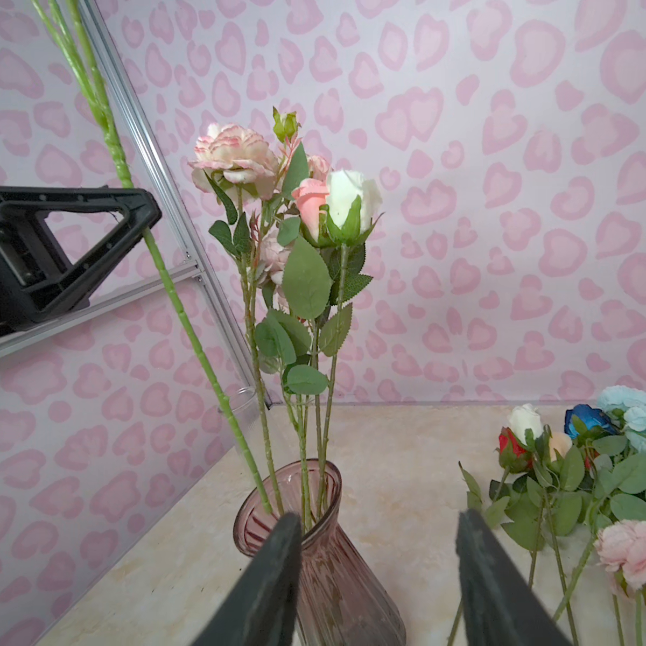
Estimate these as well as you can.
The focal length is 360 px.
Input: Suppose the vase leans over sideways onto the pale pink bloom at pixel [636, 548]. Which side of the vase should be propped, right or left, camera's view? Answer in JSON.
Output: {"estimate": "right"}
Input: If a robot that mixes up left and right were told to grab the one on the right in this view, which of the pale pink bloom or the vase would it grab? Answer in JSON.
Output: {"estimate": "the vase"}
